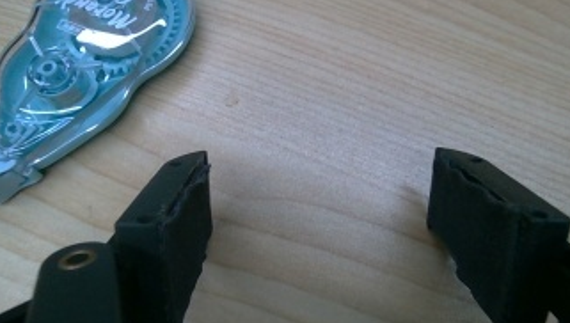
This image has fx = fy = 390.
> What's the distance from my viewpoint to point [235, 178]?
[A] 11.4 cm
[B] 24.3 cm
A
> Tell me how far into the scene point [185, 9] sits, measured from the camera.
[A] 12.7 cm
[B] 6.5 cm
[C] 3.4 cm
A
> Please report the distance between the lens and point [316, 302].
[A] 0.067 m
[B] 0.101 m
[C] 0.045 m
B
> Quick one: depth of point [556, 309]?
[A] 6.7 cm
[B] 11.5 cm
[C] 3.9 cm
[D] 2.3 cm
A
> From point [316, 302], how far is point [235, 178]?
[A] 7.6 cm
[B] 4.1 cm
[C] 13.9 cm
B
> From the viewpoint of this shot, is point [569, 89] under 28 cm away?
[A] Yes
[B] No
A
